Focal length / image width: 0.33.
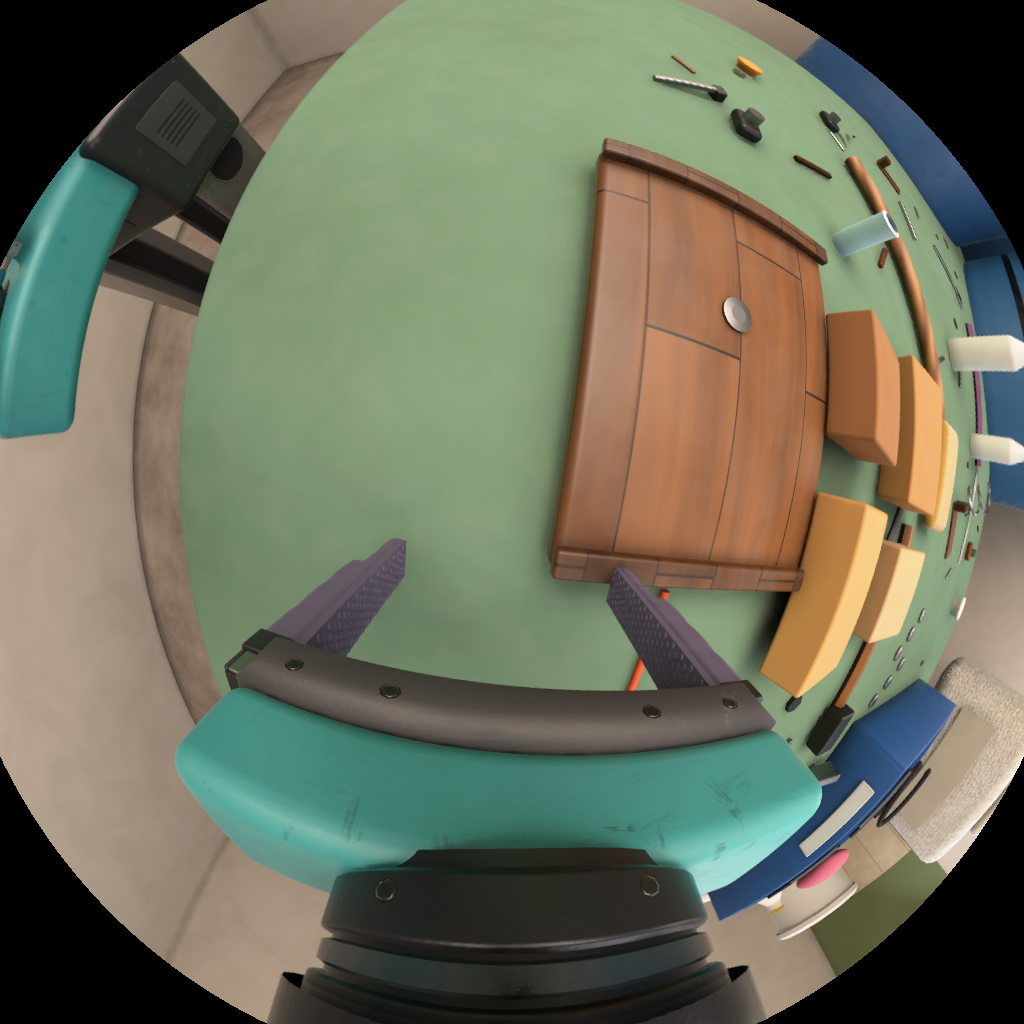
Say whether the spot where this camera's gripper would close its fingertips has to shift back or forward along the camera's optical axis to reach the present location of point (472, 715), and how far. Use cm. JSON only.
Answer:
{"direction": "back", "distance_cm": 14.5}

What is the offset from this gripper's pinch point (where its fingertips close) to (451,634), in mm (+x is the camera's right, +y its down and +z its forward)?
(-45, 57, 45)

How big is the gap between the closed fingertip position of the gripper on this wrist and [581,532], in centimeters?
5.2

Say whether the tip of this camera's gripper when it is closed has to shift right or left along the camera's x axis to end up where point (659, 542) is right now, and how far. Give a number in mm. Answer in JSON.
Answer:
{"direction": "right", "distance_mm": 101}

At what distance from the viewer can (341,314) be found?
19.7 cm

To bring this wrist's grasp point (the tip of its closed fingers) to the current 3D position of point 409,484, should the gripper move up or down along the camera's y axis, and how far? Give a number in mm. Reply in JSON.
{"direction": "up", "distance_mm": 56}

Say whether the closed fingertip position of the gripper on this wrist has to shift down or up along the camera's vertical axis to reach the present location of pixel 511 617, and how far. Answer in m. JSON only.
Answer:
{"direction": "down", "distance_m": 0.042}

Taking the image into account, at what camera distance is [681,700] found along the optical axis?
68 mm

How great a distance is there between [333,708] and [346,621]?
0.225ft

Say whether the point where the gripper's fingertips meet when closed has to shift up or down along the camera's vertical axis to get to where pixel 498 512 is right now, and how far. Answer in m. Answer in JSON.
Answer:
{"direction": "up", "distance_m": 0.037}

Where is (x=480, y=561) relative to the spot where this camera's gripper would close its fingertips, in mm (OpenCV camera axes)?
(-21, -2, 34)

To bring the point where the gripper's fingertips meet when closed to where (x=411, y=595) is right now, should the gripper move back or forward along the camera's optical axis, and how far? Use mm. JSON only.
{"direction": "forward", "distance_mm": 37}

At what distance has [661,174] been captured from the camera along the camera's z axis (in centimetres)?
15.5

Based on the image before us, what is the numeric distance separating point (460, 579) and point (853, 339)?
0.391m

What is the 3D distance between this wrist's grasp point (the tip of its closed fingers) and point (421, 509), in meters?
0.076

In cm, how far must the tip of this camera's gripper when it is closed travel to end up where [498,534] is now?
3.8

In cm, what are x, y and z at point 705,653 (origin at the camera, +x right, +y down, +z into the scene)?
(7.4, 5.4, 10.9)

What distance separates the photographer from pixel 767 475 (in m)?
0.211

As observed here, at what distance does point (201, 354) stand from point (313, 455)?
0.166m

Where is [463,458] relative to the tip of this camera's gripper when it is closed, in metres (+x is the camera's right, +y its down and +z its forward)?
(-0.031, -0.073, 0.019)
